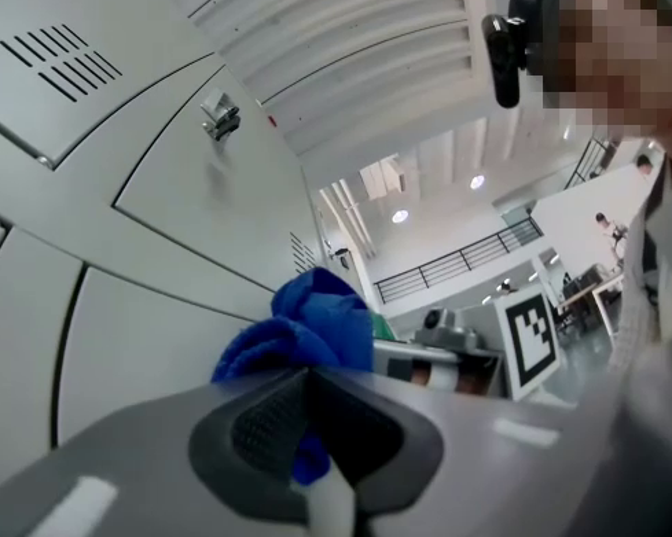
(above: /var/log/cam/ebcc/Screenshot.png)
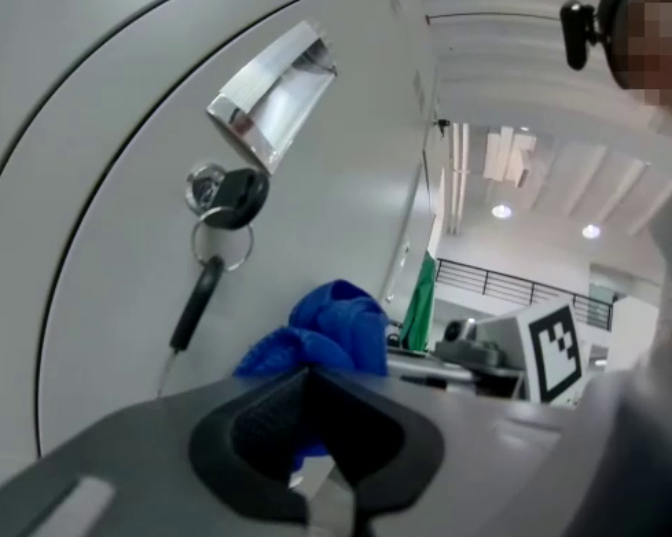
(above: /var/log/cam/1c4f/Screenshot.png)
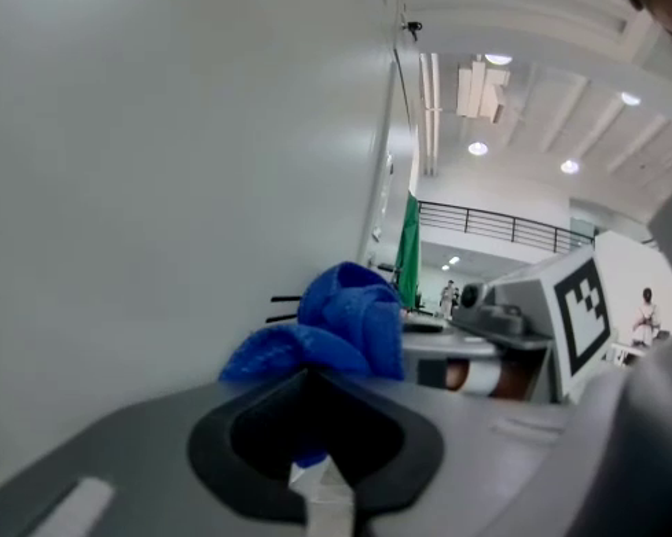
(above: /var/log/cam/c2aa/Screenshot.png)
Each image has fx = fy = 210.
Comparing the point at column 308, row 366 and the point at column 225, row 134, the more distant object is the point at column 308, row 366.
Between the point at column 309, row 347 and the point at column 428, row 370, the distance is 0.2 ft.
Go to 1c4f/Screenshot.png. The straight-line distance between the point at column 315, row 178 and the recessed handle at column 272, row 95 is 0.2 ft.
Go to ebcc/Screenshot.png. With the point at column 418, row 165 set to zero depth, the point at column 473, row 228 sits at 3.5 ft.
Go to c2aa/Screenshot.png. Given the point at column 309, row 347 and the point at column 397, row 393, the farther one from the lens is the point at column 309, row 347.
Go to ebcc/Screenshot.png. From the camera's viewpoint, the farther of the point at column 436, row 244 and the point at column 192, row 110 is the point at column 436, row 244.
